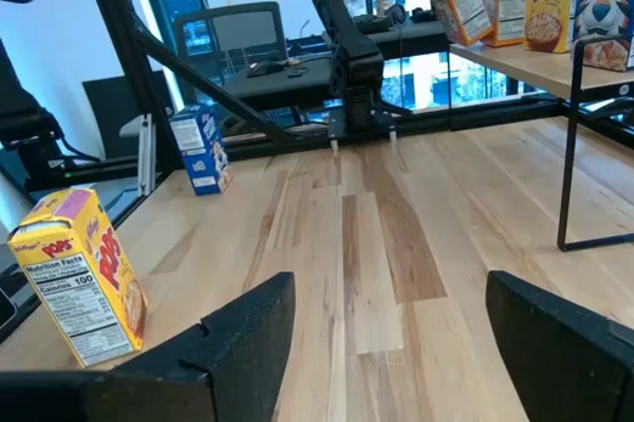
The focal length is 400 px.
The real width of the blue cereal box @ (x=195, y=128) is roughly 63 mm.
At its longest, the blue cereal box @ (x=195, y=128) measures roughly 131 mm.
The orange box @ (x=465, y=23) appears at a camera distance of 542 mm.
